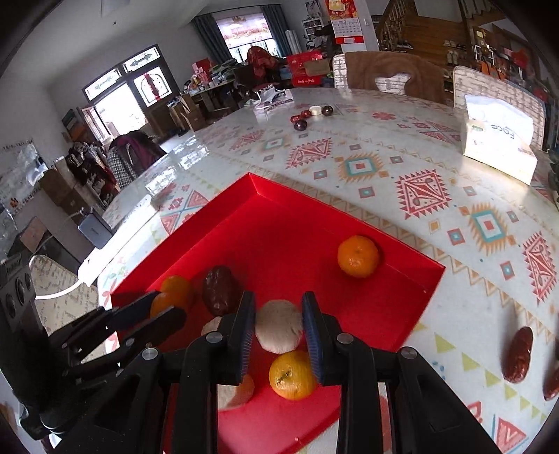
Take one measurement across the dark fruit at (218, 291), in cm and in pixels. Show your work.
Actual size ~ 3.4 cm
Edge pixels: (202, 300), (238, 282)
Size in pixels = sqrt((238 - 202)**2 + (300 - 282)**2) = 40 px
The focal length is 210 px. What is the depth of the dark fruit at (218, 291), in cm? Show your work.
Depth = focal length * actual size / size in pixels = 210 * 3.4 / 40 = 17.9 cm
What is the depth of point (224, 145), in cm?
45.2
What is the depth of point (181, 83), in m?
3.654
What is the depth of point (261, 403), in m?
0.121
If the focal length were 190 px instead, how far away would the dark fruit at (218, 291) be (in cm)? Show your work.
Depth = focal length * actual size / size in pixels = 190 * 3.4 / 40 = 16.1 cm
